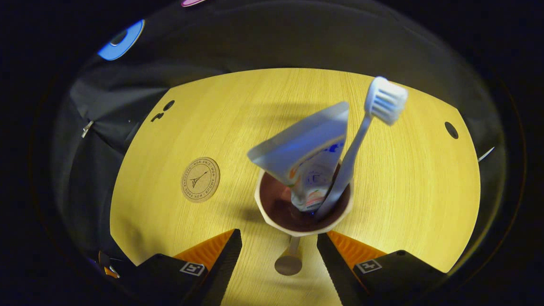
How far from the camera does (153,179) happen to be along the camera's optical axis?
30.1 centimetres

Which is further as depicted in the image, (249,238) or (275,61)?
(275,61)

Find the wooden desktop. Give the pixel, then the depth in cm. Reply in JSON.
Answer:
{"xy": [399, 187], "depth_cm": 17.9}

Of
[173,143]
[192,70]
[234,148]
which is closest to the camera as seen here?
[234,148]

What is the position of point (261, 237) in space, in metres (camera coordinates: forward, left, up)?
(0.196, 0.017, -0.143)

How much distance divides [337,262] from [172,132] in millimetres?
461

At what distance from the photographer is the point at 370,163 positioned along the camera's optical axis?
21.1cm

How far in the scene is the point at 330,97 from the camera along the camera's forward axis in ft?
0.962

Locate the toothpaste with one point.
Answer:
(310, 161)

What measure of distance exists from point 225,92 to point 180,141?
192mm

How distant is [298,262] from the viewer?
90mm

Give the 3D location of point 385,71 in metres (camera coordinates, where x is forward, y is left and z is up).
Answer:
(0.258, -0.290, 0.250)

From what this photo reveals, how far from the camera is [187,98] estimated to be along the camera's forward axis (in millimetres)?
428

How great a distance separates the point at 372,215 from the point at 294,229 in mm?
150

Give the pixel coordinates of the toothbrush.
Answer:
(359, 138)

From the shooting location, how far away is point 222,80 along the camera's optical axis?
1.390 ft

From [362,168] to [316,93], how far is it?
0.205 metres

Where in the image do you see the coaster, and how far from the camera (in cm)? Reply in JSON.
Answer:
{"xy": [200, 179], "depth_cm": 26.7}

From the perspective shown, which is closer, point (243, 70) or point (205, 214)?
point (205, 214)

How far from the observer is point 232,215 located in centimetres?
22.2

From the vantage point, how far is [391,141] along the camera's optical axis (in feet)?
0.713

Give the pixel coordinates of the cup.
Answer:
[304,212]
